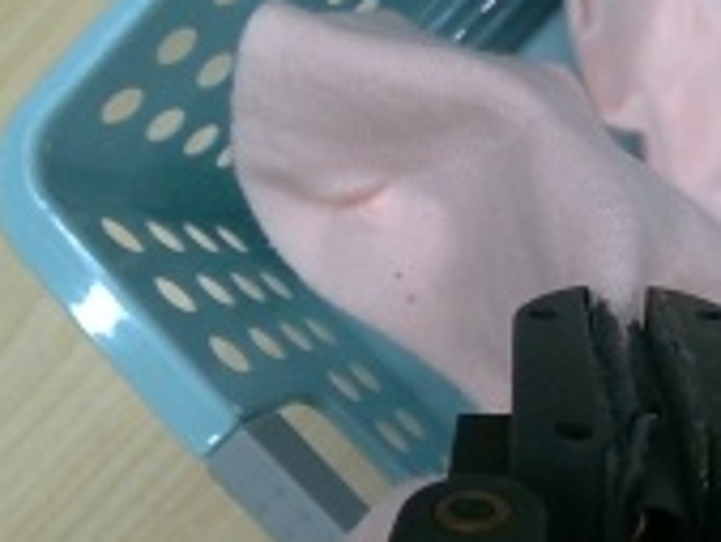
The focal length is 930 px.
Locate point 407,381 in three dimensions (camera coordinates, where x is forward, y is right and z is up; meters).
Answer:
(0.236, 0.013, -0.028)

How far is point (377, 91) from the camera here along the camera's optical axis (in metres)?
0.135

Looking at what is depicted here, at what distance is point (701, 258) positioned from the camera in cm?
13.1

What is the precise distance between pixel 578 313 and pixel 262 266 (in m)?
0.130

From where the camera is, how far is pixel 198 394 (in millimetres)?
164

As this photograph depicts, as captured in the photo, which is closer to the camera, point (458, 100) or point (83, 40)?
point (458, 100)

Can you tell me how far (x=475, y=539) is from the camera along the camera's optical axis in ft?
0.225

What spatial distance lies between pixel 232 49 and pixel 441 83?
2.97 inches

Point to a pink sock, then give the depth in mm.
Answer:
(445, 202), 142 mm

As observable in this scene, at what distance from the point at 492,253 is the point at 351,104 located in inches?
1.17

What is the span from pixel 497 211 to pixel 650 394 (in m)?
0.045

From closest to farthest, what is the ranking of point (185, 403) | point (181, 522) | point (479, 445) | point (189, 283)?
point (479, 445) → point (185, 403) → point (189, 283) → point (181, 522)

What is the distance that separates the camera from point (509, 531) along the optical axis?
0.069m

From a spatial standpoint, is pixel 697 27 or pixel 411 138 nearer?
pixel 411 138

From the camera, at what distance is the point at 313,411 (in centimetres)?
19.7

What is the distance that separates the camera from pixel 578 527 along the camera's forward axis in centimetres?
7.8

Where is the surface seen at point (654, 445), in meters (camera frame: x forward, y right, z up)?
(0.088, 0.029, -0.017)

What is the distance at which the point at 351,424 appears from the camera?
19.3 cm
